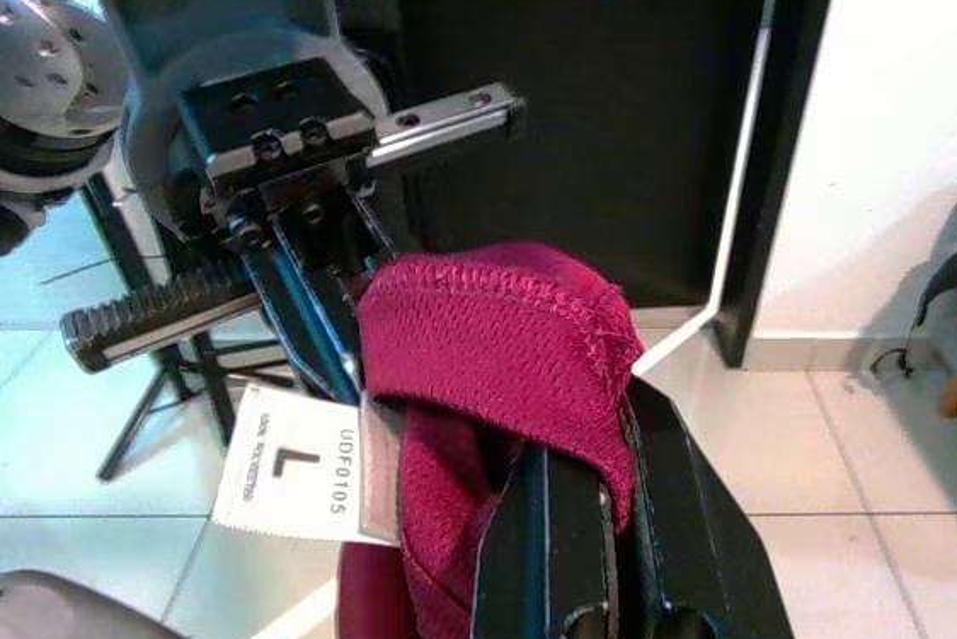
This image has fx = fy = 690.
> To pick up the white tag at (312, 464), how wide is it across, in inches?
1.1in
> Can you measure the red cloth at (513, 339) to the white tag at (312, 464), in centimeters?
4.3cm
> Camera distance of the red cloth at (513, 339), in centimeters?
8.6cm
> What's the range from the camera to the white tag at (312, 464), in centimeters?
10.6cm
